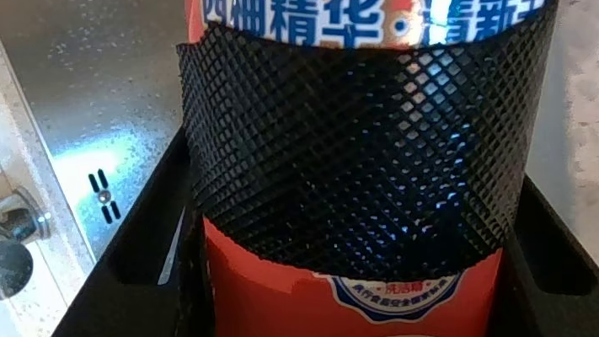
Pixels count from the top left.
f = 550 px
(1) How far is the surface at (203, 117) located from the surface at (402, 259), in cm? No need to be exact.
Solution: approximately 4 centimeters
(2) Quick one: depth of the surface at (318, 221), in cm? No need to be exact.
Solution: approximately 8 centimeters
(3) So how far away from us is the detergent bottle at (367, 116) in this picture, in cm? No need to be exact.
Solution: approximately 7 centimeters
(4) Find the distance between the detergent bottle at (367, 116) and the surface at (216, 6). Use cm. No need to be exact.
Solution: approximately 3 centimeters
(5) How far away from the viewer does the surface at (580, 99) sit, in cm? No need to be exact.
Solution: approximately 12 centimeters
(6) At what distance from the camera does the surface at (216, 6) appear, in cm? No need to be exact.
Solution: approximately 8 centimeters
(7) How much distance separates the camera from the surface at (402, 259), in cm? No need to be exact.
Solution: approximately 8 centimeters
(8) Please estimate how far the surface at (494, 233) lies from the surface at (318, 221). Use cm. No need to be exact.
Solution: approximately 3 centimeters
